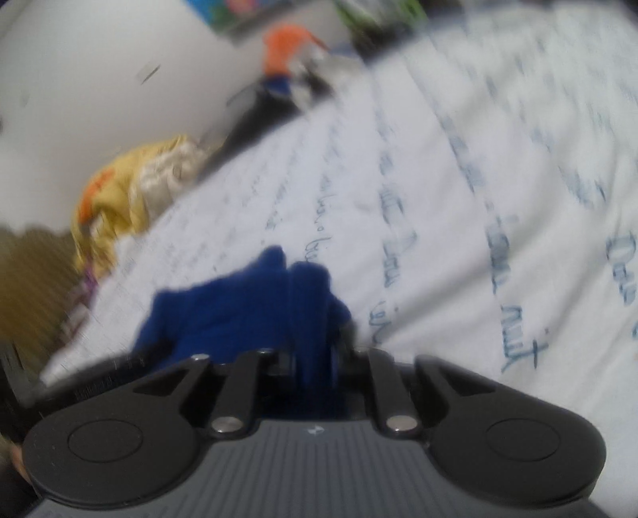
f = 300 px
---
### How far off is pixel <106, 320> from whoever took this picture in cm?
About 50.3 centimeters.

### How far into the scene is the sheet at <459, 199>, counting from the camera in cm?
About 17.2 centimeters.

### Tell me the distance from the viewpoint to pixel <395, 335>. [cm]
About 14.5 centimeters.

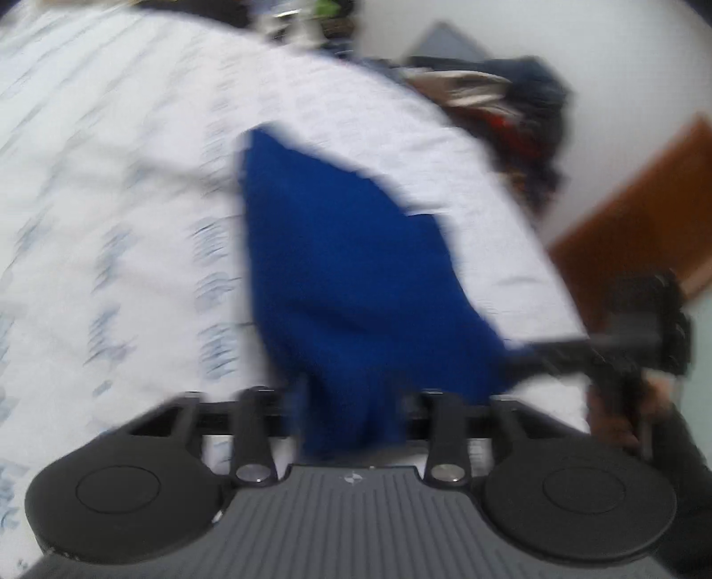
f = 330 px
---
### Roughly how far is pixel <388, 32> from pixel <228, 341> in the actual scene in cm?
About 287.2 centimeters.

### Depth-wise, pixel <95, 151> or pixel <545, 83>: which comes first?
Pixel <95, 151>.

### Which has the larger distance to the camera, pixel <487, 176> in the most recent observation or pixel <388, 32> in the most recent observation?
Pixel <388, 32> in the most recent observation.

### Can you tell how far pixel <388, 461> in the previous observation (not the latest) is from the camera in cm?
About 4.5 centimeters.

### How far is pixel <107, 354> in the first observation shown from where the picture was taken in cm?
About 40.1 centimeters.

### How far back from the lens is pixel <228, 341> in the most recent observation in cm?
About 18.3 centimeters.

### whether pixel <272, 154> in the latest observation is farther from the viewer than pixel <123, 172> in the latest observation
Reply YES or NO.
YES.

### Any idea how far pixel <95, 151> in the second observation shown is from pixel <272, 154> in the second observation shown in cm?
About 15.5 centimeters.

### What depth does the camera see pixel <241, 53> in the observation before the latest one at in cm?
About 164.7 centimeters.

